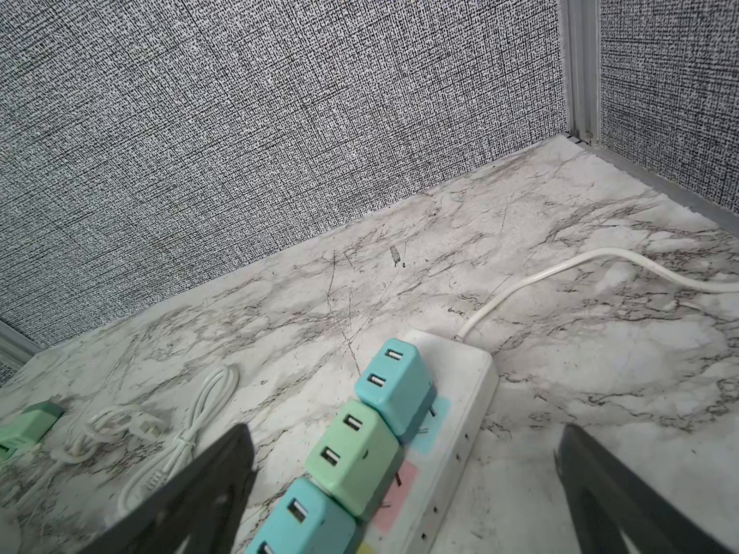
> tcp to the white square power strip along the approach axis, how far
1.2 in
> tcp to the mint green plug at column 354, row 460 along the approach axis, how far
1.5 in
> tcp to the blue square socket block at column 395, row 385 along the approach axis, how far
2.7 in
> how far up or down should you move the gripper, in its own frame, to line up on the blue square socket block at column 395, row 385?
Down 1.9 in
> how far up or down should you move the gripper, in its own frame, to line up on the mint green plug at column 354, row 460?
Down 2.5 in
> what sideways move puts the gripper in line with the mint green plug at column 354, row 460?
Left 1.1 in
